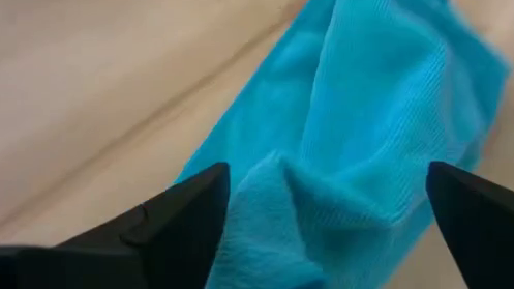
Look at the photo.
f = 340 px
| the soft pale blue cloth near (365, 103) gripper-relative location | right: 2.1 centimeters / up: 0.6 centimeters / forward: 5.7 centimeters |
